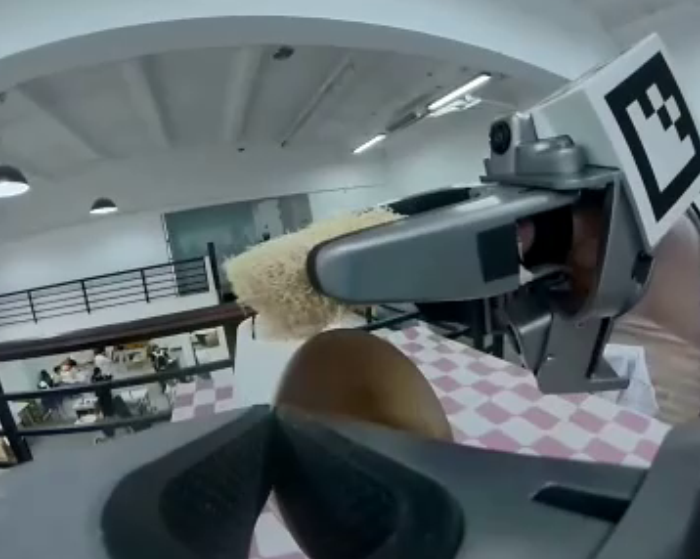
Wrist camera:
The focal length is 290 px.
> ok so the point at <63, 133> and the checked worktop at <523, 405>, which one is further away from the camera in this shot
the point at <63, 133>
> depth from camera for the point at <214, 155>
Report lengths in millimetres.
5735 mm
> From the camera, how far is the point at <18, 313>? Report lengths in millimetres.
4207 mm
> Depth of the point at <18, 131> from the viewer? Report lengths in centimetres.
232.5 cm
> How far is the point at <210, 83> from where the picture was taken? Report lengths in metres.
3.547 m
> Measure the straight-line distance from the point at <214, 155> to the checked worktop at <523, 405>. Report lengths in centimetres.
679.9 cm
